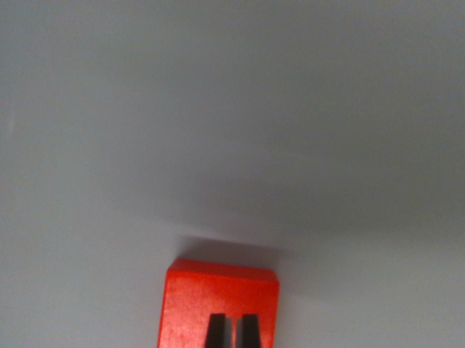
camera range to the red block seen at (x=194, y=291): 0.170 m
